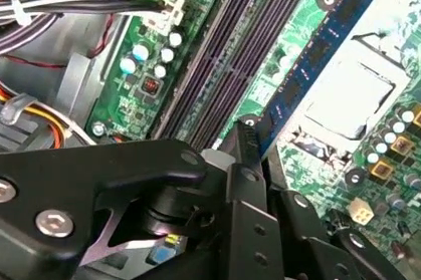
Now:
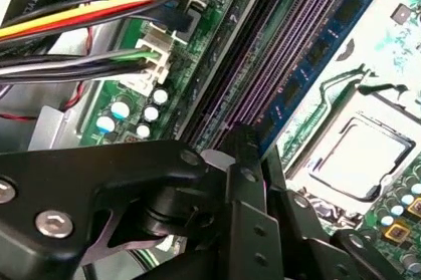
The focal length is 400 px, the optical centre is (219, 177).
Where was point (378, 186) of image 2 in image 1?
[364, 125]
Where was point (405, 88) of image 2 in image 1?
[386, 36]
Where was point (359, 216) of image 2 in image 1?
[348, 155]
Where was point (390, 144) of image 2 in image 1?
[374, 84]
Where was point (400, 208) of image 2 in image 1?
[384, 146]
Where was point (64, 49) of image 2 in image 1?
hidden
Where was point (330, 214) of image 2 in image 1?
[322, 153]
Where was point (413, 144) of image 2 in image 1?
[394, 86]
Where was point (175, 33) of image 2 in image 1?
out of view
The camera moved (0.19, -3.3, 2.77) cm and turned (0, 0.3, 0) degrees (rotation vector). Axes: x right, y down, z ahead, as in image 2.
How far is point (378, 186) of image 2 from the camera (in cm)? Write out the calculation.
Match in image 1: (364, 125)
Lens distortion: small
With the camera's turn undone = (364, 125) rotated by (0, -0.3, 0) degrees = (362, 125)
Disparity in y = 125 - 186 = -61 px
Pixels from centre = 125 - 177 = -52 px
Depth = (focal length * move down - pixels from centre * move ahead) / disparity = (400 * (-3.3) - (-52) * 2.77) / (-61) = (-1320 - (-144.04)) / (-61) = -1175.96 / (-61) = 19.3 cm
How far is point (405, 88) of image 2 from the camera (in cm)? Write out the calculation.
Match in image 1: (386, 36)
Lens distortion: small
With the camera's turn undone = (386, 36) rotated by (0, -0.3, 0) degrees = (384, 36)
Disparity in y = 36 - 88 = -52 px
Pixels from centre = 36 - 177 = -141 px
Depth = (focal length * move down - pixels from centre * move ahead) / disparity = (400 * (-3.3) - (-141) * 2.77) / (-52) = (-1320 - (-390.57)) / (-52) = -929.43 / (-52) = 17.9 cm
